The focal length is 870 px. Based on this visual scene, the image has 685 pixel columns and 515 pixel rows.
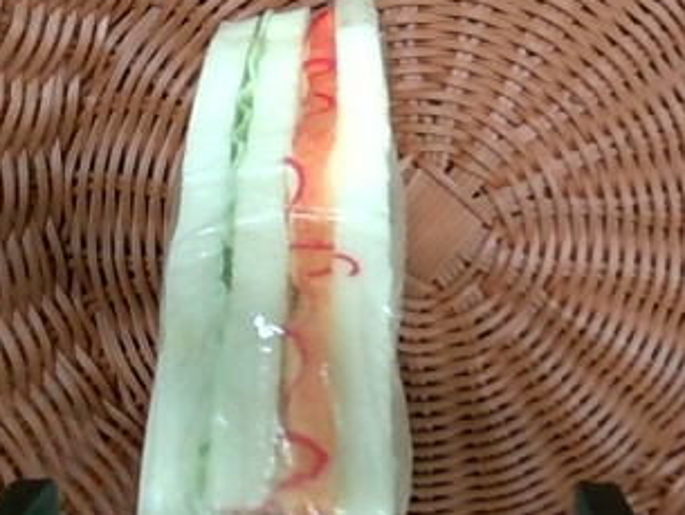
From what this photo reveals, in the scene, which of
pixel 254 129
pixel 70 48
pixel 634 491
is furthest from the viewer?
pixel 634 491

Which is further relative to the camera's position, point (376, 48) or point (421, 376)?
point (421, 376)

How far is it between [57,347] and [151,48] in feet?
0.311

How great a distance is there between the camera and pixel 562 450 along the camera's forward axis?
0.275 meters

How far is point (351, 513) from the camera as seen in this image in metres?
0.166

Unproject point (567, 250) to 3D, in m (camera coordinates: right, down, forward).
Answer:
(0.068, -0.002, 0.262)

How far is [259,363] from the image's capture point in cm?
17.3

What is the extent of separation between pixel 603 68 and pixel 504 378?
99 mm

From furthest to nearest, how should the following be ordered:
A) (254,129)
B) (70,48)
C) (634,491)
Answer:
(634,491), (70,48), (254,129)

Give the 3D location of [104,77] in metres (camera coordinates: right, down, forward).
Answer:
(-0.071, -0.054, 0.263)

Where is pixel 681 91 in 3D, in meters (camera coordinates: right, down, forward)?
(0.101, -0.049, 0.251)

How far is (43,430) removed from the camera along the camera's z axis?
261mm

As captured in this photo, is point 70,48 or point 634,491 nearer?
point 70,48

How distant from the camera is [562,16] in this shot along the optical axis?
0.821 ft

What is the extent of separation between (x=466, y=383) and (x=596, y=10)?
0.119 m

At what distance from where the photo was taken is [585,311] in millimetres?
264

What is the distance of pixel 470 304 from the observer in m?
0.268

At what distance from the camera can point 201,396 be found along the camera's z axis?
0.171 meters

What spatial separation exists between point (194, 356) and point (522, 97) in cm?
13.3

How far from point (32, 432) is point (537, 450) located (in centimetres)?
15.2

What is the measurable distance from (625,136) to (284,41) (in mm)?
111

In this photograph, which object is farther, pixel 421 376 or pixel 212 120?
pixel 421 376

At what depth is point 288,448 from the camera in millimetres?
167
